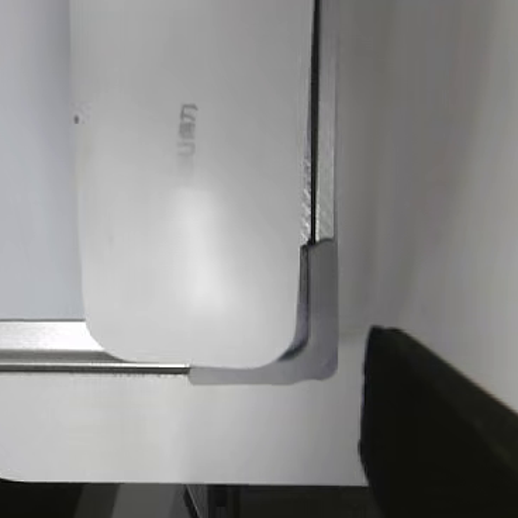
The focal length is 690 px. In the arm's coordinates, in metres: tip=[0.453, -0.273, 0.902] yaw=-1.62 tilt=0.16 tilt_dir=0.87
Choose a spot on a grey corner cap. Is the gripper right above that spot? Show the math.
Grey corner cap: at (307, 330)
Spot straight below the gripper: (186, 227)
Error right in the picture ≈ 0.039 m
Error up in the picture ≈ -0.038 m
Picture right, in the arm's axes = (cos(yaw), sin(yaw)) = (cos(-1.62), sin(-1.62)) = (-0.049, -0.999)
Picture up, in the arm's axes = (-sin(yaw), cos(yaw)) = (0.999, -0.049)
Move = error right × picture right + error up × picture up = 0.039 × (-0.049, -0.999) + (-0.038) × (0.999, -0.049) = (-0.040, -0.037) m
New position = tip + move = (0.453, -0.273) + (-0.040, -0.037) = (0.413, -0.310) m
Length of the move = √((-0.040)² + (-0.037)²) = 0.054 m
Lined up (within 0.02 m)? 0.054 ≥ 0.02, so no
